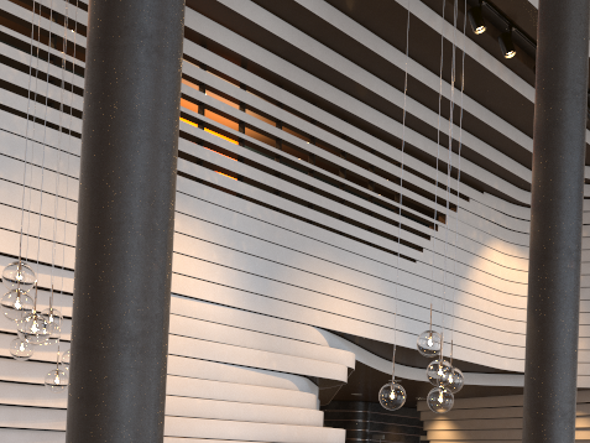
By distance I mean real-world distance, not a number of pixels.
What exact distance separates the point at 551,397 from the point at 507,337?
7704 millimetres

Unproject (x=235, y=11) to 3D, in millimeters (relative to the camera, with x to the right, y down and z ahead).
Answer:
(-521, -1818, 10193)

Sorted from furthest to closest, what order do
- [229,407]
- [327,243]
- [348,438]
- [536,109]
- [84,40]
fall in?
[348,438] → [327,243] → [229,407] → [84,40] → [536,109]

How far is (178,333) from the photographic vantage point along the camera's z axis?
31.6ft

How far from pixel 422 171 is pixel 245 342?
13.7ft

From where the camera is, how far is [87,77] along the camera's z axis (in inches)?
174

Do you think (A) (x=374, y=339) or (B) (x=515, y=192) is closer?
(A) (x=374, y=339)

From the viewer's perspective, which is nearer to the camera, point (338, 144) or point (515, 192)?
point (338, 144)

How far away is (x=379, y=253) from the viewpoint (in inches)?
495

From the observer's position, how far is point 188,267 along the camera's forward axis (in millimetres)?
9837

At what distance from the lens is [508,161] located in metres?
14.6

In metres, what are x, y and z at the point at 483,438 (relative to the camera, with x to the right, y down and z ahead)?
(3.20, 3.65, 18.18)

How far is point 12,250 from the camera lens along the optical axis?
8228 millimetres

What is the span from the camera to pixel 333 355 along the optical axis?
458 inches

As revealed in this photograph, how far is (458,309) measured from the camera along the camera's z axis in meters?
14.1

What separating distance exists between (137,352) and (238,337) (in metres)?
6.24

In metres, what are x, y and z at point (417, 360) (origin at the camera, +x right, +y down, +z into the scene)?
(1.64, 1.84, 14.47)

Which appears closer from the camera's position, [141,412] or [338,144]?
[141,412]

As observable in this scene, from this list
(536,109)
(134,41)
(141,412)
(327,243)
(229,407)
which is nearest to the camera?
(141,412)

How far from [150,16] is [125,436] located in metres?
1.60

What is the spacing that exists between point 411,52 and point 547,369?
16.6 ft

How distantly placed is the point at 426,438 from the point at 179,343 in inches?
443

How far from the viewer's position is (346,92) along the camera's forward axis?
12.1 meters
